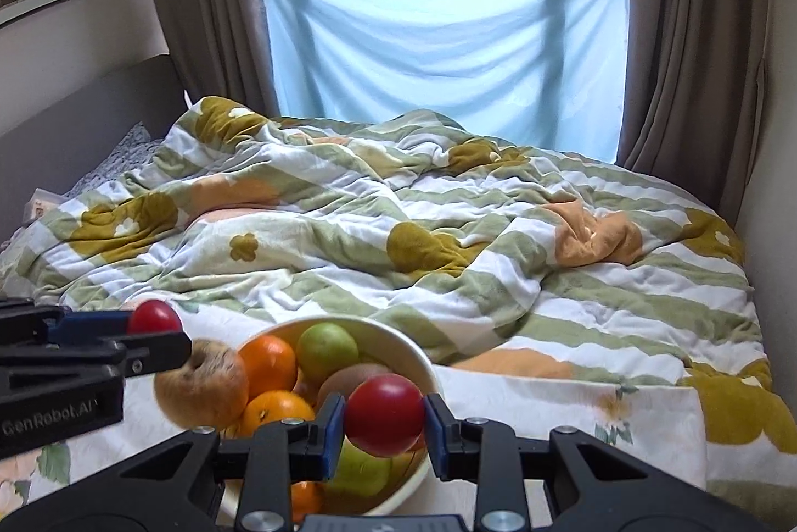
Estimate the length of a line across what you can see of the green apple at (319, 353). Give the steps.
Real size ~ 4.8 cm
Edge pixels: (299, 365), (351, 335)
Size in pixels = sqrt((351 - 299)**2 + (365 - 335)**2) = 60 px
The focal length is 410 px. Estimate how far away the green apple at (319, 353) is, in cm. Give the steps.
Distance from the camera = focal length * real size / size in pixels = 410 * 4.8 / 60 = 32.8 cm
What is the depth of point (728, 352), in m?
0.496
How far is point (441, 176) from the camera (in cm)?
99.5
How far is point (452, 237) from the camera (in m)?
0.783
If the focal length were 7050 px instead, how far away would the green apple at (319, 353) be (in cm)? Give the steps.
Distance from the camera = focal length * real size / size in pixels = 7050 * 4.8 / 60 = 564.0 cm
